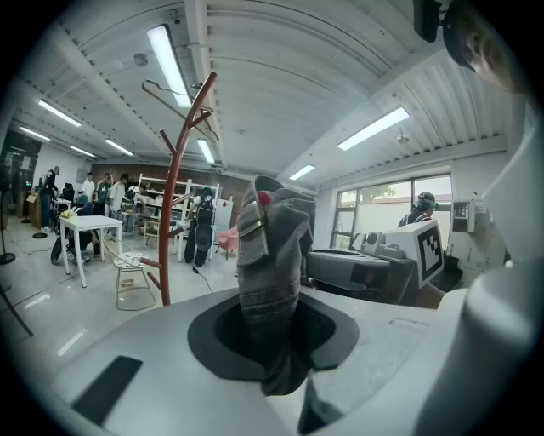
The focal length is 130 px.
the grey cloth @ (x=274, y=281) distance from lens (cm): 7
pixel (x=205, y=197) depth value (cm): 221
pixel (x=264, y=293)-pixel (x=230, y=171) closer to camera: pixel (x=264, y=293)
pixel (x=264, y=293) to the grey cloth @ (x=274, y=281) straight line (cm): 1
